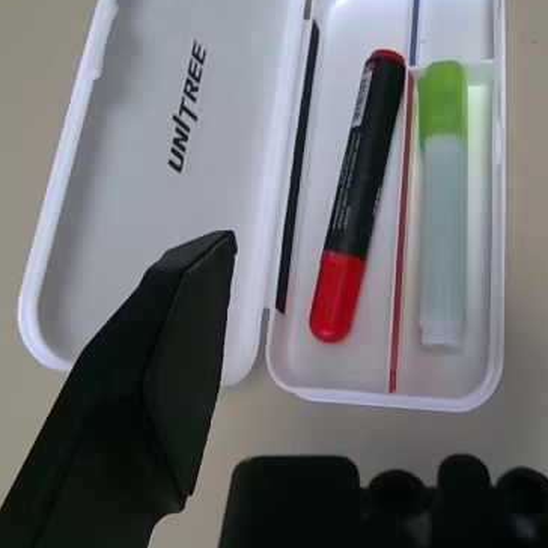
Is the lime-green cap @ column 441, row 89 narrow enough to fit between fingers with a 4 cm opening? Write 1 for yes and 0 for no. 1
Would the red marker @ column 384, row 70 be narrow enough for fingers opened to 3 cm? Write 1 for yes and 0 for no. 1
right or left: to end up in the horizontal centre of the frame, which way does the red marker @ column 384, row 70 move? left
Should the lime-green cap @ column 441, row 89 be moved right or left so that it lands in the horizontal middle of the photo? left
